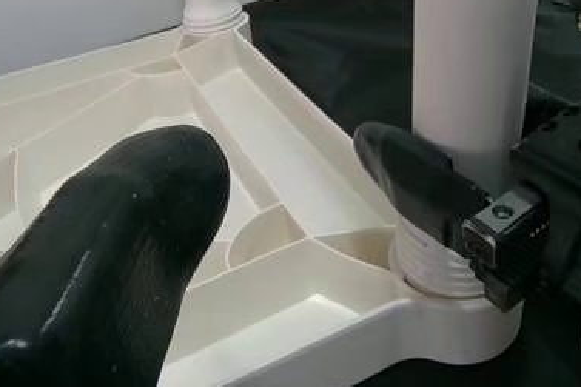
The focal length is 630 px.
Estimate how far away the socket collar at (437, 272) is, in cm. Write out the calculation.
Actual size ≈ 3.7 cm
Opposite edges: (393, 242), (476, 298)
Size in the image = √((476 - 393)² + (298 - 242)²) = 100 px
Depth = focal length · actual size / size in the image = 630 · 3.7 / 100 = 23.3 cm
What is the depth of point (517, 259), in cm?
18.4
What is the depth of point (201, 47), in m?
0.458
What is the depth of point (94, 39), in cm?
52.1
